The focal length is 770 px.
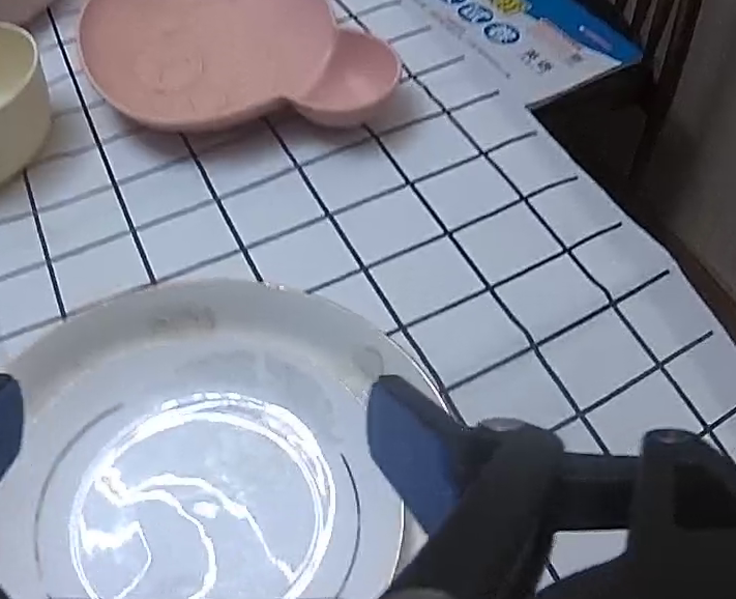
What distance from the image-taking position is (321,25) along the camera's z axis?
438 mm

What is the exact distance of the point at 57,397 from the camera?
298 mm

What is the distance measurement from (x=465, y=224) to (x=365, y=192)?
0.177 feet

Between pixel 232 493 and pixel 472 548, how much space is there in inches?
9.16

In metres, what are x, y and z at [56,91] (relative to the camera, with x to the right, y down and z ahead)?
(-0.195, -0.131, 0.445)

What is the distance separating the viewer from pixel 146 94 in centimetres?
43.1

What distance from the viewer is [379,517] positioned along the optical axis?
0.284 metres

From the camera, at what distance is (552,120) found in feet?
2.931

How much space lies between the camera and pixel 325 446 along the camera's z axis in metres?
0.300

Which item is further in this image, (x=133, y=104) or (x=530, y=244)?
(x=133, y=104)

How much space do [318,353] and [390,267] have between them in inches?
2.80

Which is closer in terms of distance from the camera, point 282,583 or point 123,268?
point 282,583

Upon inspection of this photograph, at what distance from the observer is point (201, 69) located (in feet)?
1.473

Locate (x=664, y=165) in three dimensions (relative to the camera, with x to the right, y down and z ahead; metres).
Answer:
(0.495, -0.203, 1.190)

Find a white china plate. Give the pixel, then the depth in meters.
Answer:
(204, 417), 0.307 meters

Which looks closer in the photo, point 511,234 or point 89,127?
point 511,234

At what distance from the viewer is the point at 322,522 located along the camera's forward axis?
11.21 inches

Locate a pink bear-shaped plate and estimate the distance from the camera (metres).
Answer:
(231, 44), 0.462 metres

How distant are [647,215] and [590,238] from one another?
37.92 inches
